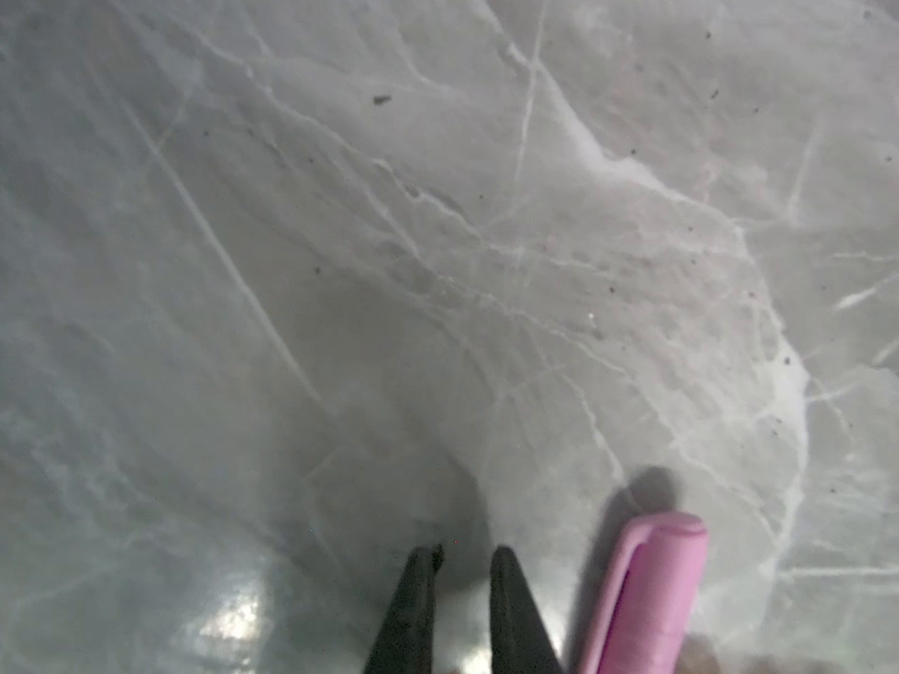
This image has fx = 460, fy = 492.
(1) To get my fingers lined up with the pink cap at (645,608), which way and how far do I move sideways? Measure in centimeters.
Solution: 3.5 centimeters right.
